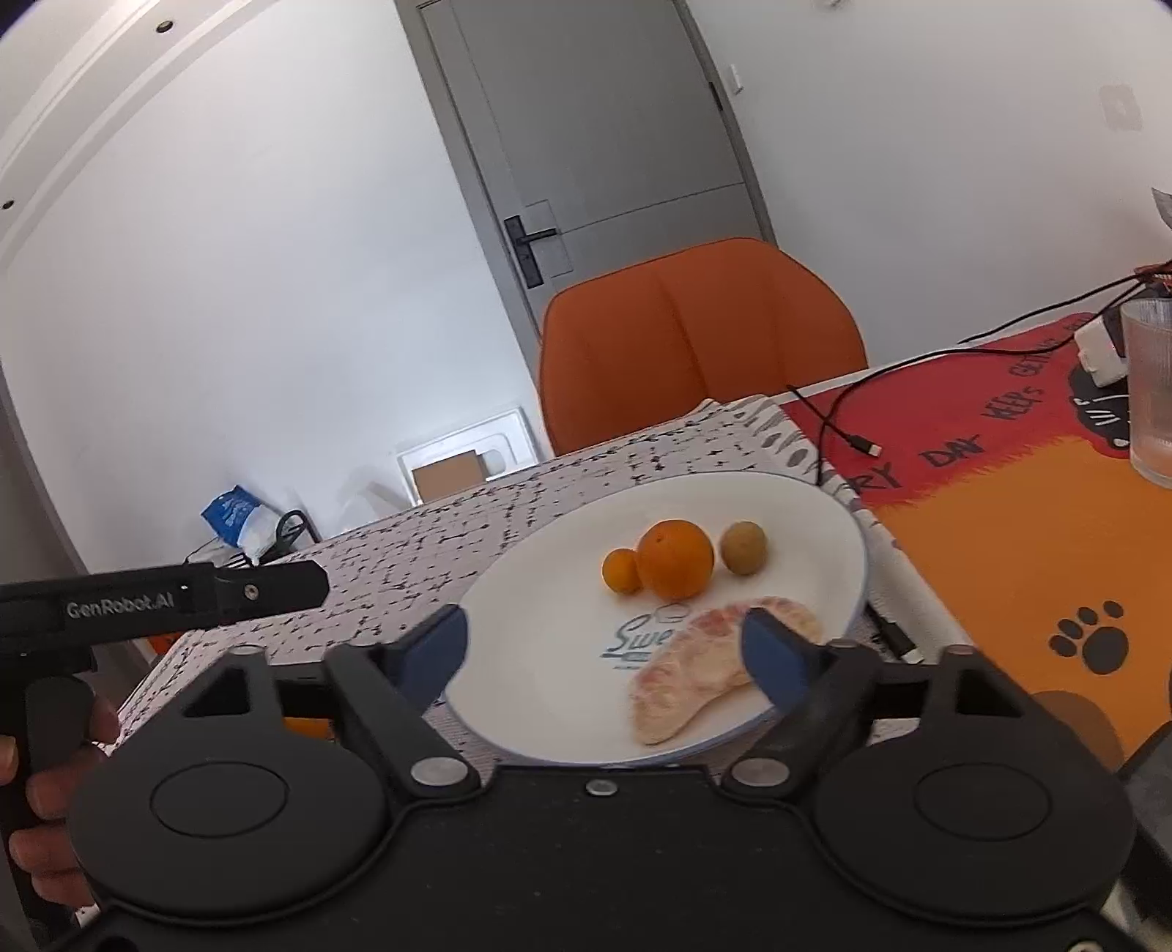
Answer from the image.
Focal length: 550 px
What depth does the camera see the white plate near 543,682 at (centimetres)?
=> 25.5 centimetres.
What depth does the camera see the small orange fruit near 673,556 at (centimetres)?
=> 26.2 centimetres.
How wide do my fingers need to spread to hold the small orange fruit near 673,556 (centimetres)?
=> 3.9 centimetres wide.
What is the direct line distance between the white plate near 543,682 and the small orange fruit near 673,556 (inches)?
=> Close to 3.5 inches.
